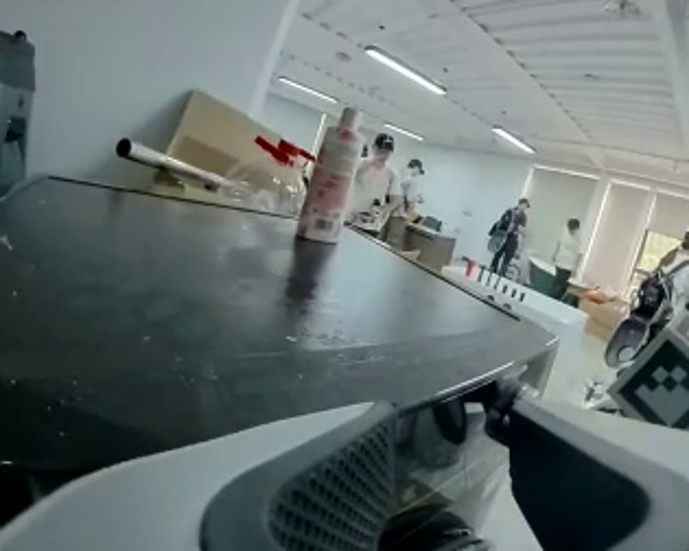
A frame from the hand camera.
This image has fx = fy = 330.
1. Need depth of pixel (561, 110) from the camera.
approximately 3269mm
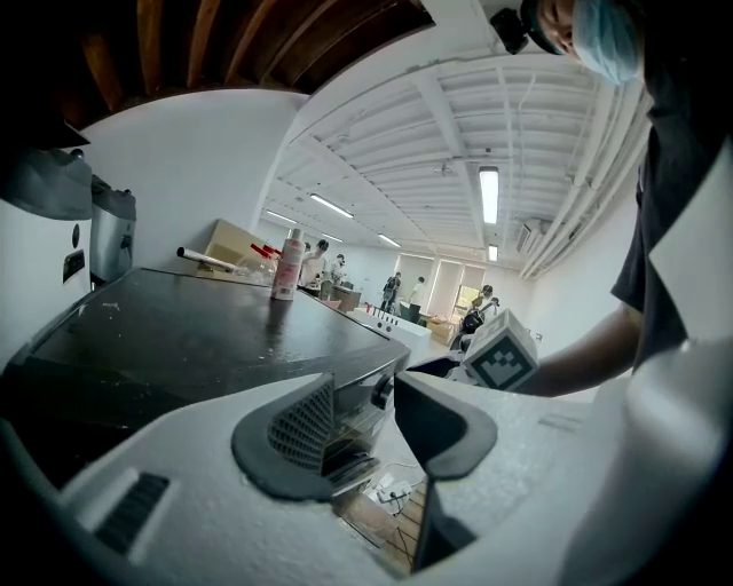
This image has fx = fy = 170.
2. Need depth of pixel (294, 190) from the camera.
approximately 3665mm
